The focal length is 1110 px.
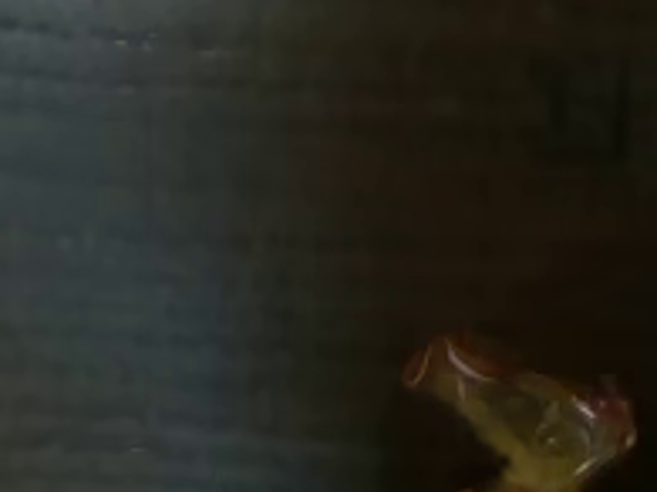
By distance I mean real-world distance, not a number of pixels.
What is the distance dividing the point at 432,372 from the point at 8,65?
0.143 ft

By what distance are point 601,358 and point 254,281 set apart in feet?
0.103

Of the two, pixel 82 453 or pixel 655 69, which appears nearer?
pixel 655 69

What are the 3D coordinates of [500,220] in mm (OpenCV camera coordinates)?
(15, -2, 94)

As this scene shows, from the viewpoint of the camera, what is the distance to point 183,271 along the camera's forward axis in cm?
10.0

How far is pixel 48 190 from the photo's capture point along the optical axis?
3.94 inches

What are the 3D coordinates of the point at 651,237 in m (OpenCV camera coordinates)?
(0.028, -0.001, 0.092)

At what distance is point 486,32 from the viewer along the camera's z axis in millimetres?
89

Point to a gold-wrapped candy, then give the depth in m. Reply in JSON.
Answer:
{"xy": [520, 449], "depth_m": 0.089}

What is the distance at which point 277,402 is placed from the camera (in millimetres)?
104

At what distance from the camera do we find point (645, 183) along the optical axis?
0.091m

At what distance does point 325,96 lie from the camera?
0.093m

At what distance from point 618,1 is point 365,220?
2.8cm

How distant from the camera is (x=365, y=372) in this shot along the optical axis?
101 millimetres

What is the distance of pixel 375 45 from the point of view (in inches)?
3.56

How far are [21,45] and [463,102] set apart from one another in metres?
0.037
